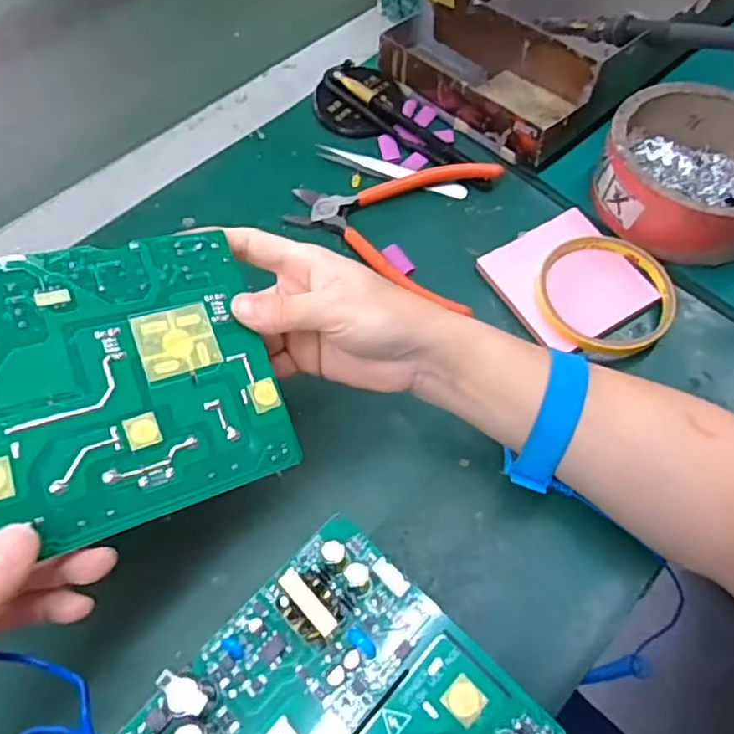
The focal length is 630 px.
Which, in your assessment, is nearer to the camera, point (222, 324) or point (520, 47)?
point (222, 324)

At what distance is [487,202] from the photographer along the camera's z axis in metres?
0.441

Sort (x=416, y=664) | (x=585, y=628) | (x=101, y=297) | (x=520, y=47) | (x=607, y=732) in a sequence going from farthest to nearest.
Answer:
(x=607, y=732) → (x=520, y=47) → (x=585, y=628) → (x=101, y=297) → (x=416, y=664)

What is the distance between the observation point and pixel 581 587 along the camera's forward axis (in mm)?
322

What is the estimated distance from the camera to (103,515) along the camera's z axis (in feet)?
0.799

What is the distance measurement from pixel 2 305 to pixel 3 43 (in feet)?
1.383

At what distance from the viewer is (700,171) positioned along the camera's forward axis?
0.434 m

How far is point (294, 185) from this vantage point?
0.448m

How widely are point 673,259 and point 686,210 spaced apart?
0.046 metres

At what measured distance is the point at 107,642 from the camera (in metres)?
0.299

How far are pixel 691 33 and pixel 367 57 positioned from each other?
24.5cm

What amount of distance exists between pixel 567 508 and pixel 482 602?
0.219 feet

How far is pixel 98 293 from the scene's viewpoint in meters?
0.263

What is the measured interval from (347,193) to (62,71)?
28.8cm

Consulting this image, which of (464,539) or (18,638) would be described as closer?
(18,638)

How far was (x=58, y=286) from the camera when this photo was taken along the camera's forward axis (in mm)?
256

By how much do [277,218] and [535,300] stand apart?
0.603 feet

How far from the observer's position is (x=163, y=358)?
0.268 metres

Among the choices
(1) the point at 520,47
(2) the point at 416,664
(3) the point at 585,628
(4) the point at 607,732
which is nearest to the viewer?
(2) the point at 416,664

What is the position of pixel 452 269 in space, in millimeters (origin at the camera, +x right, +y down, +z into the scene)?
(58, -66, 418)

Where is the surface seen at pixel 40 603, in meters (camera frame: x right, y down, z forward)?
(-0.122, 0.088, 0.247)

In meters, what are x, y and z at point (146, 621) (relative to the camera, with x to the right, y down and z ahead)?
(-0.104, 0.119, 0.310)

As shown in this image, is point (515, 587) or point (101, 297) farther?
point (515, 587)
